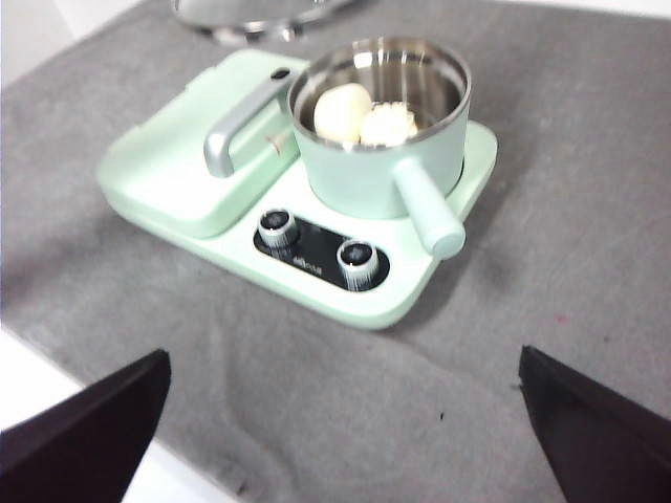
Straight-line distance, gripper fingertips to the mint-green round steamer pot near (380, 157)? A rough figure will do. Answer: 0.27 m from the fingertips.
